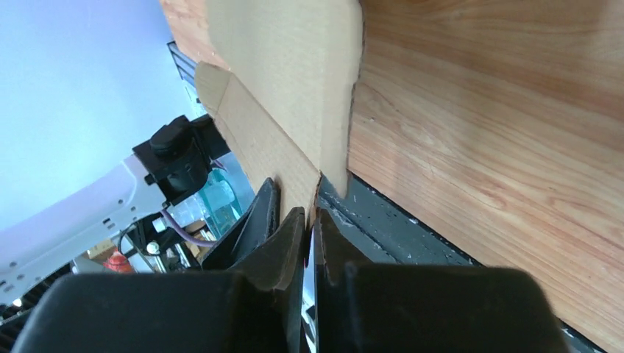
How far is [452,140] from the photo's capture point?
0.17m

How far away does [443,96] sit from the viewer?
0.538 feet

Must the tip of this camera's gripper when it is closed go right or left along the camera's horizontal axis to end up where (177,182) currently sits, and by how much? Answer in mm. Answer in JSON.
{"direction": "left", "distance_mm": 160}

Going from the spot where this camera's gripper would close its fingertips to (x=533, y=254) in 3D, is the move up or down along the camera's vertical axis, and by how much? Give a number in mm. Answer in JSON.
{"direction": "down", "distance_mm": 25}

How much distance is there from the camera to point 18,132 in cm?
55.9

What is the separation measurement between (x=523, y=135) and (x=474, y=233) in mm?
79

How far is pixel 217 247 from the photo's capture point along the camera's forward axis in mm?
202

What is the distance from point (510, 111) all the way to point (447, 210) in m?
0.09

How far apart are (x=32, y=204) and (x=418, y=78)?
2.550ft

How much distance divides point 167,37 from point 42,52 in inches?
8.07

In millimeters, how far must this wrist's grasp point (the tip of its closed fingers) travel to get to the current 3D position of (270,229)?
32

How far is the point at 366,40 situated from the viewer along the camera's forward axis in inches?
7.46

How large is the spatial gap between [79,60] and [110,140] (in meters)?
0.17

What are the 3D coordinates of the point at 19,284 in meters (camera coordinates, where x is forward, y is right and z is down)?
(0.324, -0.299, 0.114)

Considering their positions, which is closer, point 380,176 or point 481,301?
point 481,301

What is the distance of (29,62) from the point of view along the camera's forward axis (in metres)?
0.52

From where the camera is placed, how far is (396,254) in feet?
0.94

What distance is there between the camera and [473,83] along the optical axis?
147 millimetres

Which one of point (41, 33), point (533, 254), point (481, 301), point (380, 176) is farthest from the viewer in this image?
point (41, 33)

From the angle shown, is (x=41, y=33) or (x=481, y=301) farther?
(x=41, y=33)

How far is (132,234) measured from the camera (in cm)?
76.5

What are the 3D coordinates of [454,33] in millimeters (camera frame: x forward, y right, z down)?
(142, 66, -64)

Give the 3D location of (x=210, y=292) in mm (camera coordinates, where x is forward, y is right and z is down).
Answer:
(33, -10, 12)

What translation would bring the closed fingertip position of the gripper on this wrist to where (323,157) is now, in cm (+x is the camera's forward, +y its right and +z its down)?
(0.4, 1.3, -2.7)

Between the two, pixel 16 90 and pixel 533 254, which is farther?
pixel 16 90

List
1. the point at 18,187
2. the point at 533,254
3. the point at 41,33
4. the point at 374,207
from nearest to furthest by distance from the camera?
1. the point at 533,254
2. the point at 374,207
3. the point at 41,33
4. the point at 18,187

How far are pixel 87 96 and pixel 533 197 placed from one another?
2.321 ft
